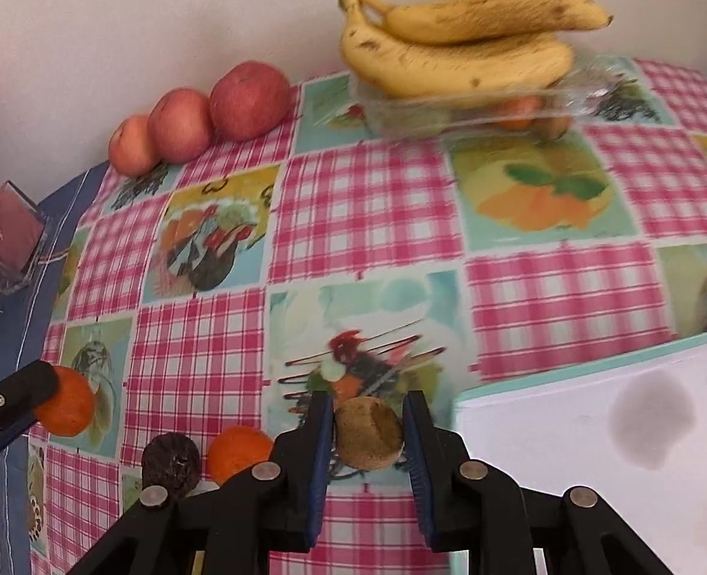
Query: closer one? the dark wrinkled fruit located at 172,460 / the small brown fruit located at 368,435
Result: the small brown fruit
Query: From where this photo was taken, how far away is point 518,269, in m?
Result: 0.193 m
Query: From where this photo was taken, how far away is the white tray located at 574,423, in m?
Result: 0.150 m
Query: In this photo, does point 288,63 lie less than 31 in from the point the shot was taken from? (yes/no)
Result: yes
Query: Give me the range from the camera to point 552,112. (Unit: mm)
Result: 198 mm
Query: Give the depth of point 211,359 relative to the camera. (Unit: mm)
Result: 224 mm
